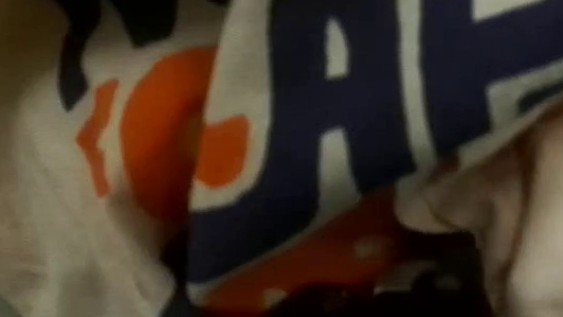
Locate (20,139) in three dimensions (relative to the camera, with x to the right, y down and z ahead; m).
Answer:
(-0.053, -0.004, 0.170)

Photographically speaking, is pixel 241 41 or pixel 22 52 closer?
pixel 241 41

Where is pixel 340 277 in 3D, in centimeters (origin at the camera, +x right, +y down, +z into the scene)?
(1.0, 2.1, 13.6)

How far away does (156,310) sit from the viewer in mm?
158

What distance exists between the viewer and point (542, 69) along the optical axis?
99 millimetres

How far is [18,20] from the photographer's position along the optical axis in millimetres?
156

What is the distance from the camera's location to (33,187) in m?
0.172

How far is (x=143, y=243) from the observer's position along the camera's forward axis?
0.506 ft

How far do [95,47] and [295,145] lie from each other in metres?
0.057

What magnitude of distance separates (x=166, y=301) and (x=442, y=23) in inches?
3.31

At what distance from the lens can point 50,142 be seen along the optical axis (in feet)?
0.544

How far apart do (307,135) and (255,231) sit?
19mm

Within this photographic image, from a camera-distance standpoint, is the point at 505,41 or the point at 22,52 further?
the point at 22,52

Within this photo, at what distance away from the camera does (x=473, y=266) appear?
0.134 metres

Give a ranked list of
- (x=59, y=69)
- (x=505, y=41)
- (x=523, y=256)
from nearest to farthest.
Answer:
(x=505, y=41)
(x=523, y=256)
(x=59, y=69)

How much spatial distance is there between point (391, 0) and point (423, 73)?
11 mm

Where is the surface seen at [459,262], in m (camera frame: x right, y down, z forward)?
(0.031, 0.018, 0.134)

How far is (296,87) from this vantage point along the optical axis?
0.114 meters

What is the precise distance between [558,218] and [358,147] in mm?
36

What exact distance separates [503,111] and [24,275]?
0.121 meters

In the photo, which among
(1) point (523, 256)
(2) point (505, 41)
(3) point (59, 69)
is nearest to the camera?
(2) point (505, 41)

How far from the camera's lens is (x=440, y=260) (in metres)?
0.136

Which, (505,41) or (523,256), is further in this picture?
(523,256)
